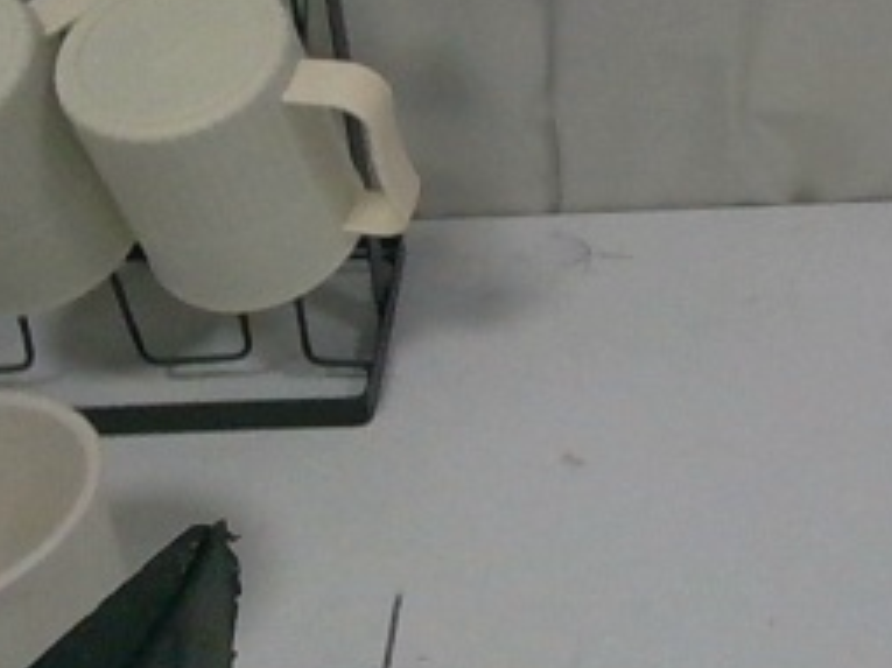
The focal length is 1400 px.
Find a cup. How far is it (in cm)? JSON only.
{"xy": [208, 124], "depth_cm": 42.2}
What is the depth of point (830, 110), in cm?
61.7
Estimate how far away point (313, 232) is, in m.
0.481
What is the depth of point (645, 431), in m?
0.520
